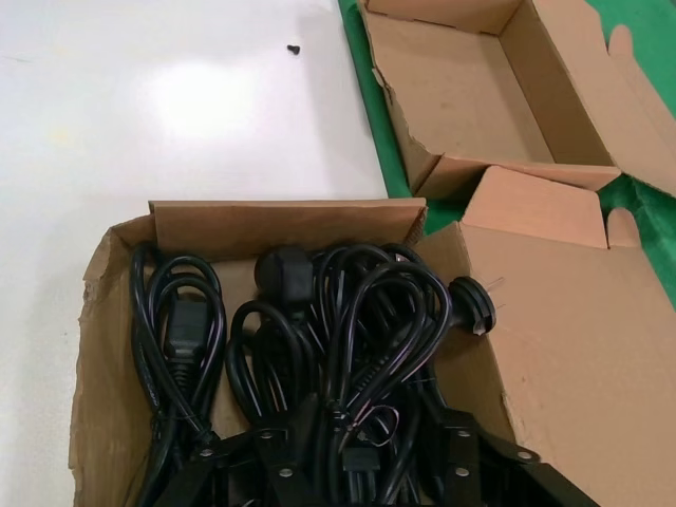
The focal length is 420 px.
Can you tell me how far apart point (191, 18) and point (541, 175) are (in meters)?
0.342

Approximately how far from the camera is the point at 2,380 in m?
0.218

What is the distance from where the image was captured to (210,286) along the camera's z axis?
247 mm

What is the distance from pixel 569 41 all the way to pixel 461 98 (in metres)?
0.158

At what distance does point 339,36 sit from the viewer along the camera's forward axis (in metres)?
0.422

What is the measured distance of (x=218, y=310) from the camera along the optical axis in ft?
0.792

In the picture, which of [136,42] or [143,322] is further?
[136,42]

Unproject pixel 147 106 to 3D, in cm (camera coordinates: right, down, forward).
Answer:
(-15.2, -11.8, 32.3)

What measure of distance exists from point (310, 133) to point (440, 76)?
16.9 centimetres

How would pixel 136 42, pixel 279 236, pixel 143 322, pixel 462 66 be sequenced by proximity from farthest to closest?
pixel 462 66
pixel 136 42
pixel 279 236
pixel 143 322

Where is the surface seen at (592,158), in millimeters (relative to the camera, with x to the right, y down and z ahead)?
(233, -90, 380)

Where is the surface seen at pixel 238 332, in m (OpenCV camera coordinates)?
(-0.060, 0.045, 0.242)

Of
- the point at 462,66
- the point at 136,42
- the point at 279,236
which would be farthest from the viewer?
the point at 462,66

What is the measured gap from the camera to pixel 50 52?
321 mm

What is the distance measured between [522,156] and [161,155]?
1.081 feet

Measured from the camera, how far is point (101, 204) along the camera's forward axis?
27.7cm

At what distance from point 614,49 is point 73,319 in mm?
682

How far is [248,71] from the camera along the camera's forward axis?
369mm

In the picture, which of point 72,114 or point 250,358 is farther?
point 72,114

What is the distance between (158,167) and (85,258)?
84 mm

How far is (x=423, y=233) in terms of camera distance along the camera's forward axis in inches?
12.07

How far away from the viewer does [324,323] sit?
239 mm

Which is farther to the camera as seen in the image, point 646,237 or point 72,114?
point 646,237
